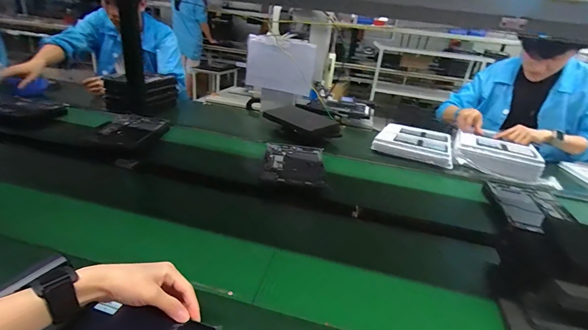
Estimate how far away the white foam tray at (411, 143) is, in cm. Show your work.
Endpoints: (373, 140), (452, 158)
Actual size ≈ 29.9 cm
Size in the image = √((452 − 373)² + (158 − 140)²) = 81 px
Focal length ≈ 310 px
Distance = focal length × actual size ÷ size in the image = 310 × 29.9 ÷ 81 = 114.4 cm
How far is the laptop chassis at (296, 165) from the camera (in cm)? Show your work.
Endpoints: (263, 162), (325, 170)
Actual size ≈ 17.4 cm
Size in the image = √((325 − 263)² + (170 − 162)²) = 63 px
Distance = focal length × actual size ÷ size in the image = 310 × 17.4 ÷ 63 = 85.6 cm
